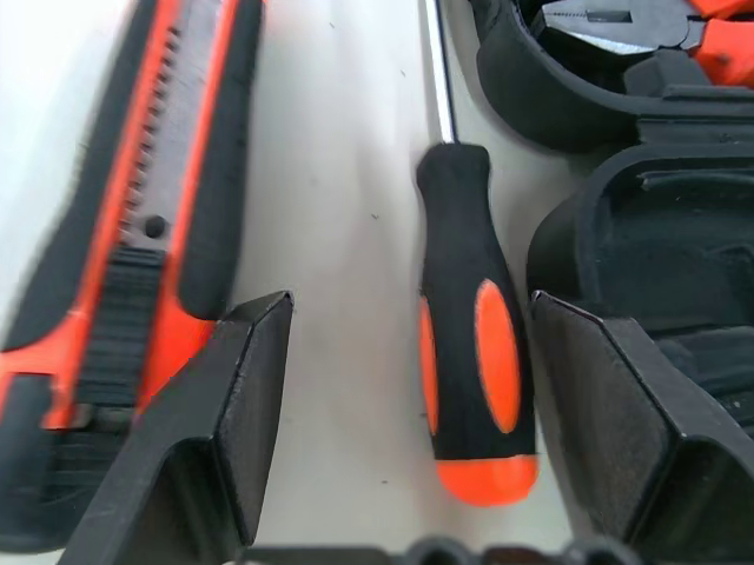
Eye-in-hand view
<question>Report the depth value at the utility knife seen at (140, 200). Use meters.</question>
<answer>0.099 meters.</answer>
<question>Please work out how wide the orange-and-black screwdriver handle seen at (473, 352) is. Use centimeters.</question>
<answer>2.4 centimeters.</answer>
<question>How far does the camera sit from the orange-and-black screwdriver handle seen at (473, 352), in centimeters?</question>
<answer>10.0 centimeters.</answer>
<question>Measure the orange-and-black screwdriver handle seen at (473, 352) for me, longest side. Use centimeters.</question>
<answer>8.8 centimeters.</answer>
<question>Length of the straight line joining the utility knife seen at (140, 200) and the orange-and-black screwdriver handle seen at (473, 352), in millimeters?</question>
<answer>78 millimeters.</answer>
